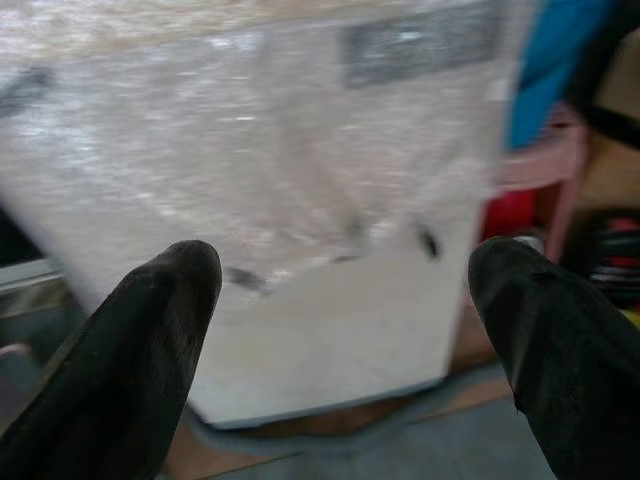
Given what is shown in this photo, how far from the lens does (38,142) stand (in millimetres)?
302

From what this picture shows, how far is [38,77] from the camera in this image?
27.6cm

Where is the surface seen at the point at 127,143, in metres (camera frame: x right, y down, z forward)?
(-0.149, -0.074, 0.308)

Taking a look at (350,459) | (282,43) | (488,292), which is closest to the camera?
(488,292)

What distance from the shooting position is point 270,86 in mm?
293

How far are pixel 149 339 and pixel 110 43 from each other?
0.903 feet

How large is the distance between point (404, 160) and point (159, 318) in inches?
12.33

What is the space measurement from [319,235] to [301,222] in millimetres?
24

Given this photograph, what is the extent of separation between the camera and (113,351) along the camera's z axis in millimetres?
59

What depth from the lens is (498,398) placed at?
2.781ft

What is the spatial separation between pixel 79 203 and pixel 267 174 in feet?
0.522

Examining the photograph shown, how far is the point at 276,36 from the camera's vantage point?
0.896 feet

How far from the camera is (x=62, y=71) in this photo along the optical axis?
27.5cm

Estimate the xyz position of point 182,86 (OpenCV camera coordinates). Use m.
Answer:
(-0.100, -0.109, 0.286)

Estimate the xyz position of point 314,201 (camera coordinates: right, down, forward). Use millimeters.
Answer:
(-7, -34, 361)

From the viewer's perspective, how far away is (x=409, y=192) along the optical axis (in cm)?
37.7

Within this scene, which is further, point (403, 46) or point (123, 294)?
point (403, 46)

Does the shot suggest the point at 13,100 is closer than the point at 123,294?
No

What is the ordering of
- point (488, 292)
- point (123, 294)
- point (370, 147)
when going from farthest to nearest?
point (370, 147), point (488, 292), point (123, 294)

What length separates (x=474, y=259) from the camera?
0.102 m

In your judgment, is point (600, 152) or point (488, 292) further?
point (600, 152)

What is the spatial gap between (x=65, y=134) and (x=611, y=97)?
0.959m

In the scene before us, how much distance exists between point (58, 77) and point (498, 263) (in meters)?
0.312
